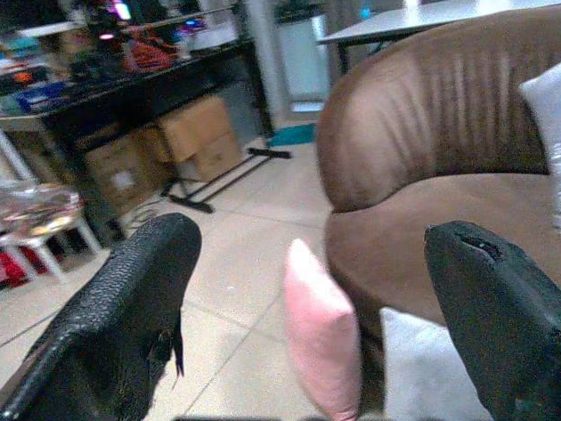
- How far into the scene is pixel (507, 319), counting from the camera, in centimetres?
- Approximately 6.7 cm.
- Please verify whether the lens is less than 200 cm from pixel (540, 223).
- yes
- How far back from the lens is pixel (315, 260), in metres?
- Roughly 0.859 m from the viewpoint.
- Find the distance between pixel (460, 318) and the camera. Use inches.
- The depth is 3.3 in.
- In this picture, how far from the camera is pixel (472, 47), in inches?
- 35.4 in.
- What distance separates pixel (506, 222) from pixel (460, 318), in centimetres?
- 76.7 cm or so.
